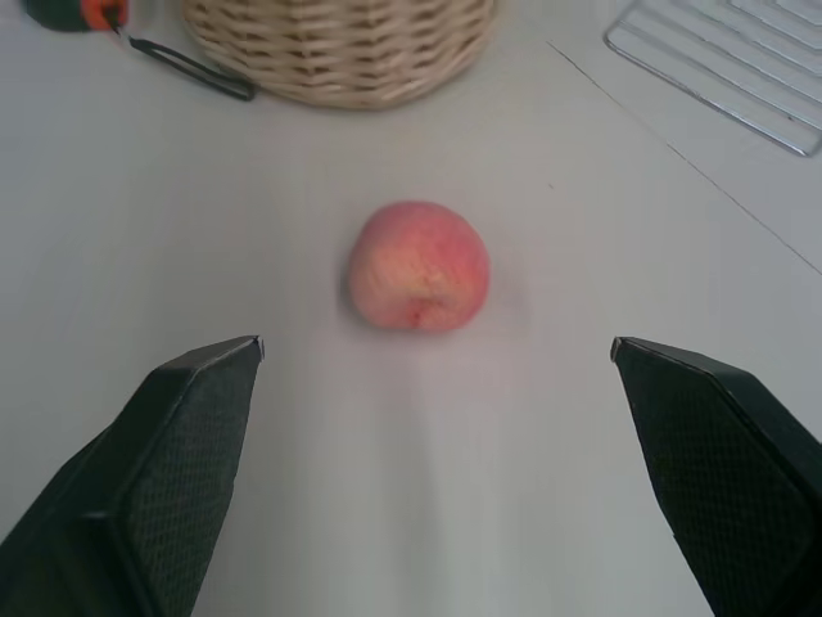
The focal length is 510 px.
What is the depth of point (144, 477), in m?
0.06
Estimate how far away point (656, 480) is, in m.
0.09
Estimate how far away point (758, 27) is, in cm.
37.9
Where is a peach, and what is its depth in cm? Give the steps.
Location: (418, 266)
Edges: (349, 266), (488, 266)
Size in pixels = 488 - 349 = 139 px
Real size ~ 5.8 cm
Distance = focal length * real size / size in pixels = 510 * 5.8 / 139 = 21.3 cm
